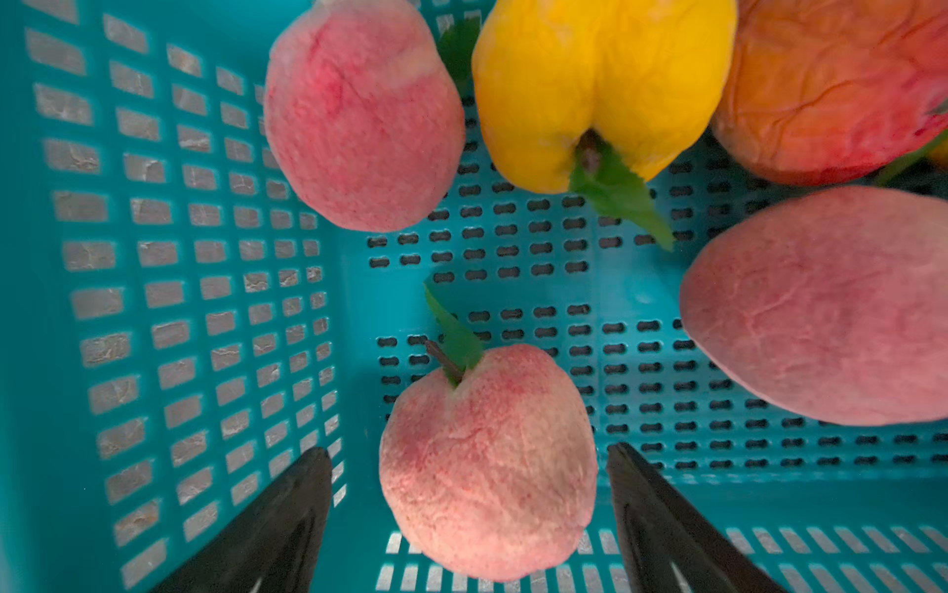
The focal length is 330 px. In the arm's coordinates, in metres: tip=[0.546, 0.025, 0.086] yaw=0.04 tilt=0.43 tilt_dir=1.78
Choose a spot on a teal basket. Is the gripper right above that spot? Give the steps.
Teal basket: at (153, 256)
Spot straight below the gripper: (469, 475)
Offset right in the picture ≈ -0.086 m
Offset up in the picture ≈ 0.057 m
Picture right, in the arm's axes = (cos(yaw), sin(yaw)) = (cos(0.04), sin(0.04)) = (0.999, 0.040)
Picture up, in the arm's axes = (-sin(yaw), cos(yaw)) = (-0.040, 0.999)
Move = offset right × picture right + offset up × picture up = -0.086 × (0.999, 0.040) + 0.057 × (-0.040, 0.999) = (-0.088, 0.054) m
Target = tip + move = (0.546, 0.025) + (-0.088, 0.054) = (0.458, 0.079) m
Length of the move = √((-0.088)² + 0.054²) = 0.103 m
Lined up (within 0.02 m)? 0.103 ≥ 0.02, so no
